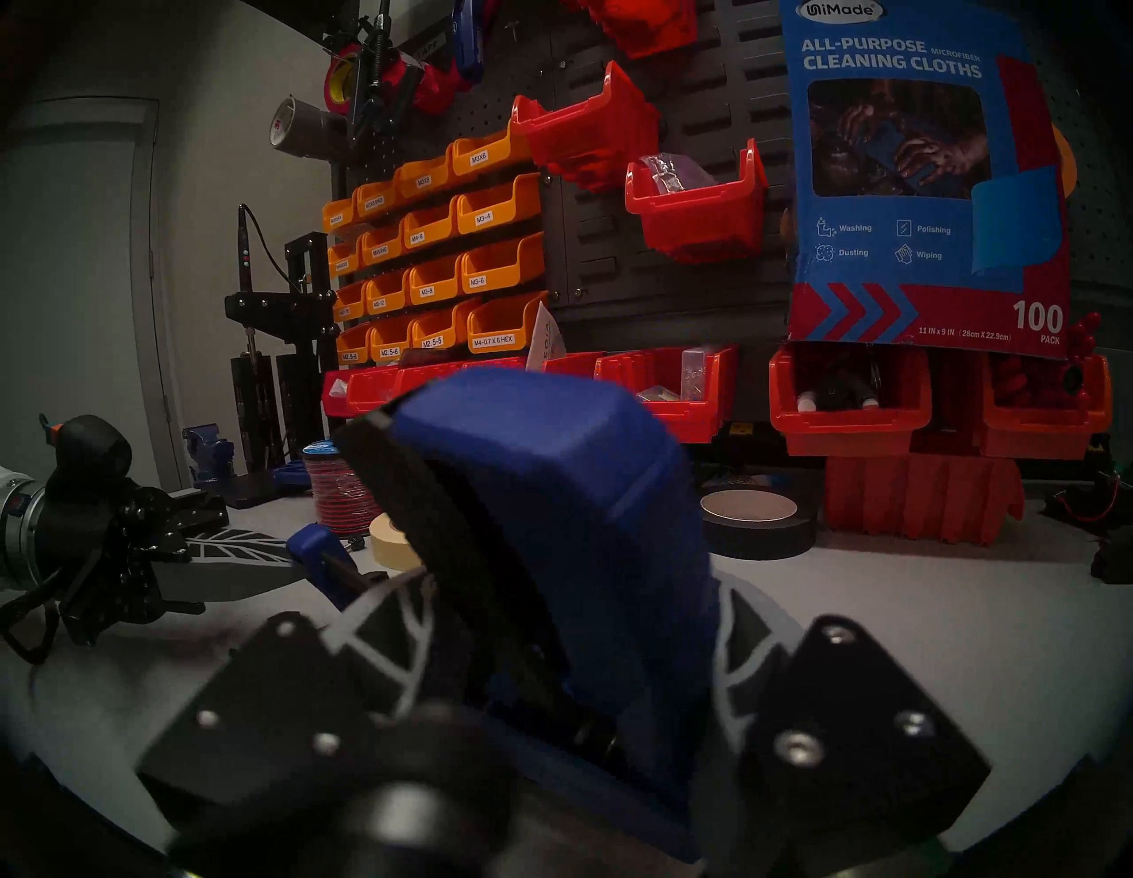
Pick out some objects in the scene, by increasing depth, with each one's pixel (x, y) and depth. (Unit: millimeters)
red plastic bin: [905, 400], 261 mm
red plastic bin: [952, 498], 282 mm
black tape roll: [749, 523], 322 mm
red plastic bin: [724, 221], 323 mm
red plastic bin: [698, 421], 331 mm
beige tape roll: [391, 549], 332 mm
red plastic bin: [591, 143], 370 mm
red plastic bin: [639, 28], 381 mm
red wire spool: [344, 505], 406 mm
orange plastic bin: [518, 199], 495 mm
orange plastic bin: [504, 264], 557 mm
orange plastic bin: [445, 329], 572 mm
orange plastic bin: [507, 324], 583 mm
orange plastic bin: [436, 280], 603 mm
orange plastic bin: [385, 293], 656 mm
orange plastic bin: [391, 336], 660 mm
orange plastic bin: [350, 303], 694 mm
orange plastic bin: [352, 345], 697 mm

